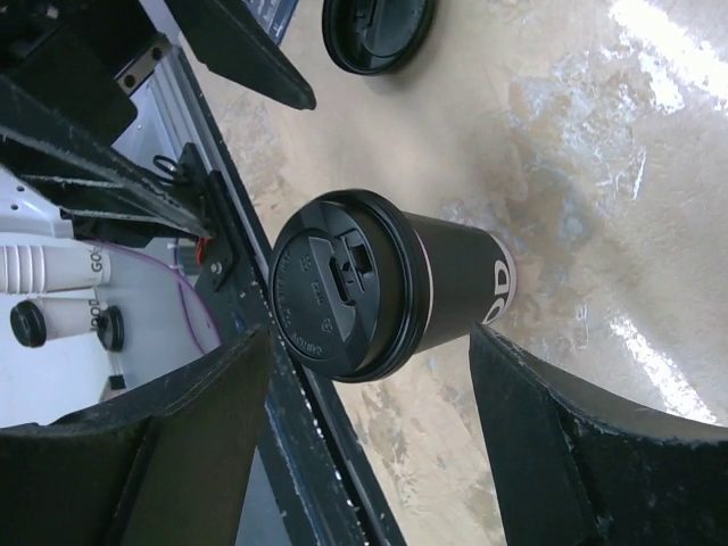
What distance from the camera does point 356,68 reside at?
1.070 ft

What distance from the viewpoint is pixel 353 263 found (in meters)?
0.181

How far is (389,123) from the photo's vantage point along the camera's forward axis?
13.09 inches

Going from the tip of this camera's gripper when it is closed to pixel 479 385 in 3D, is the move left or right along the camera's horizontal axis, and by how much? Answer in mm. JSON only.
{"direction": "right", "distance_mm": 33}

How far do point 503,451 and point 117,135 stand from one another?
0.216 m

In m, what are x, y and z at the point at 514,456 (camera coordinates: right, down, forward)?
(0.032, 0.040, 0.102)

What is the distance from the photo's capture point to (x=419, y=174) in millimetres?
314

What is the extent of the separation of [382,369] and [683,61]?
0.193 m

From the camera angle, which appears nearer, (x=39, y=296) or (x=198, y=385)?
(x=198, y=385)

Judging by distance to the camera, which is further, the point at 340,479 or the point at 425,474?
the point at 340,479

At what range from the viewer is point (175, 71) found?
2.046 ft

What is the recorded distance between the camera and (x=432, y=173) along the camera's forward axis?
305 mm

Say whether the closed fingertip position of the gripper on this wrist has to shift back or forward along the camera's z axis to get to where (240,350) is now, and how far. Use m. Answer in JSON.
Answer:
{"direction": "back", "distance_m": 0.033}

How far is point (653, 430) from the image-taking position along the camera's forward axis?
0.060m

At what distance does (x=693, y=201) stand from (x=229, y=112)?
471mm

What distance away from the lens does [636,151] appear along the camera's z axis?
0.705ft

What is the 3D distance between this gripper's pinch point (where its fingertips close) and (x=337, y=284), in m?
0.050

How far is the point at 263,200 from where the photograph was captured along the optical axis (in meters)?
0.467

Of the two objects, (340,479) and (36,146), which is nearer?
(36,146)

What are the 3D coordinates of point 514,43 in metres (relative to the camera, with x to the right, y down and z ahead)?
(0.082, -0.137, 0.258)

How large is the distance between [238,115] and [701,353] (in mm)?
477

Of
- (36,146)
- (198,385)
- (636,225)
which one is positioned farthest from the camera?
(636,225)

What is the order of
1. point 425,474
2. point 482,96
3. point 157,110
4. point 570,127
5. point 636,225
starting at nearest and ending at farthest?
point 636,225 < point 570,127 < point 482,96 < point 425,474 < point 157,110

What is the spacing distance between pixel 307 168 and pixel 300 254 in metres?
0.221

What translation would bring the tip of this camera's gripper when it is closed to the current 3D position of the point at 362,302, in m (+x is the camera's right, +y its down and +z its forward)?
(-0.003, -0.009, 0.030)

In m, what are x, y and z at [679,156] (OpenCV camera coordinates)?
(0.140, -0.056, 0.202)

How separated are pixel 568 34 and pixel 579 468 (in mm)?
242
